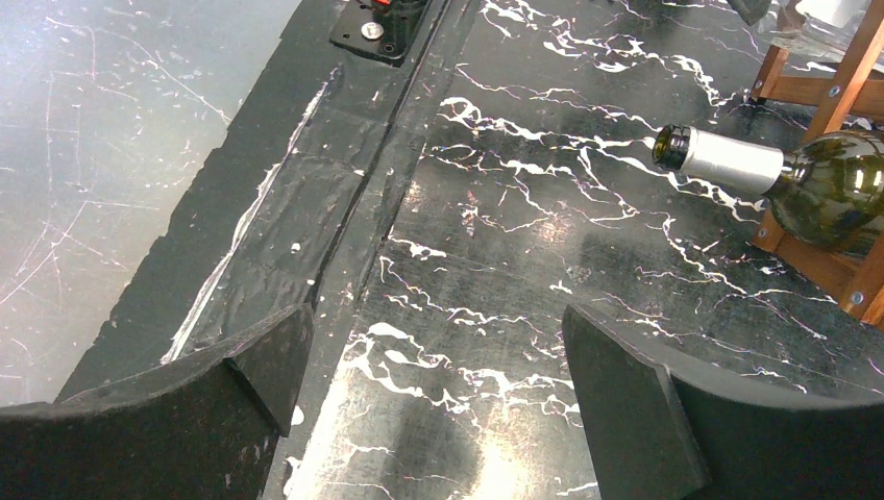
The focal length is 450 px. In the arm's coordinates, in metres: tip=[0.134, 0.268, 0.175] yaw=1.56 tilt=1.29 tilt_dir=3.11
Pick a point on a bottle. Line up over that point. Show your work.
Bottle: pixel (820, 184)
Going straight down, the gripper lands at: (417, 382)
Gap right in the image ≈ 0.233 m
Gap up in the image ≈ 0.099 m
Image right, in the arm's axes = (cos(yaw), sin(yaw)) = (cos(1.56), sin(1.56)) = (0.011, 1.000)
Image up, in the arm's axes = (-sin(yaw), cos(yaw)) = (-1.000, 0.011)
Move = gap right · image right + gap up · image up = 0.233 · (0.011, 1.000) + 0.099 · (-1.000, 0.011) = (-0.096, 0.234) m
New position = tip + move = (0.134, 0.268) + (-0.096, 0.234) = (0.038, 0.502) m
Distance to move = √((-0.096)² + 0.234²) = 0.253 m
Lined up before the move (within 0.02 m)? 0.253 ≥ 0.02, so no
